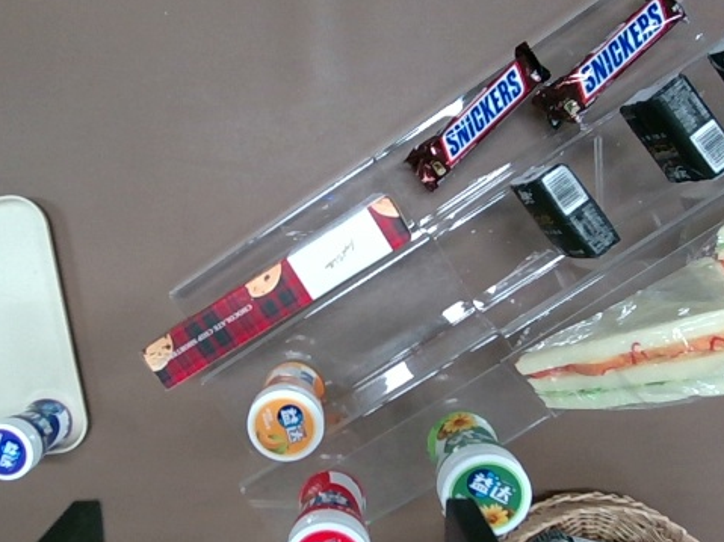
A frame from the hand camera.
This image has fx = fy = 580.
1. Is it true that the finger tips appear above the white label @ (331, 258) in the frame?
No.
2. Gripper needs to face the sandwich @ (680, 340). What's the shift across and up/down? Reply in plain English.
Needs 21.6 cm to the right and 1.0 cm up to point at the sandwich @ (680, 340).
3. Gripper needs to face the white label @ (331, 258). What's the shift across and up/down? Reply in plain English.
Needs 2.0 cm to the right and 5.0 cm up to point at the white label @ (331, 258).
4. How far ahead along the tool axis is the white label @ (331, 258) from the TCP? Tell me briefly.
30.8 cm in the pointing direction.
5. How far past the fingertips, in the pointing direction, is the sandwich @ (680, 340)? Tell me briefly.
About 17.7 cm.
